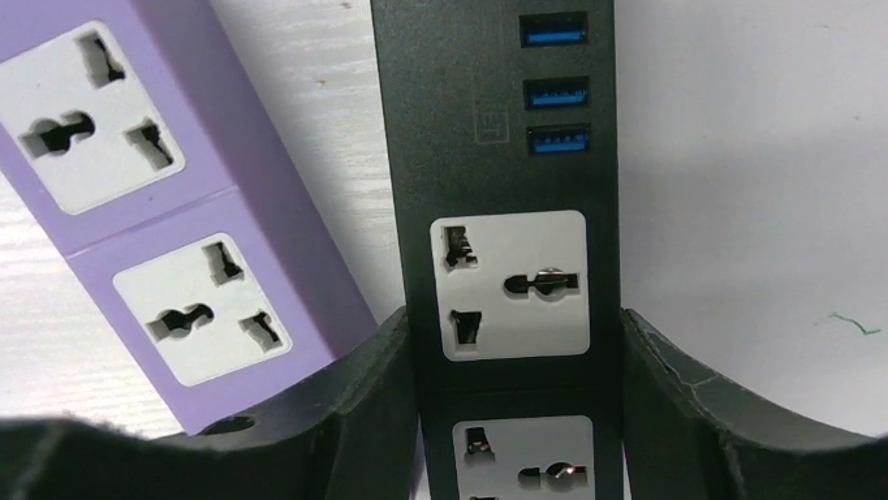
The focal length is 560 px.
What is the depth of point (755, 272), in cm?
16.6
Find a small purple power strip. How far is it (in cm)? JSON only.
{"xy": [128, 134], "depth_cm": 12.4}
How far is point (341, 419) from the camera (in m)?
0.077
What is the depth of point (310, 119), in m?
0.152
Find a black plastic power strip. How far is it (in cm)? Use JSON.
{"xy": [492, 8], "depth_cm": 11.0}
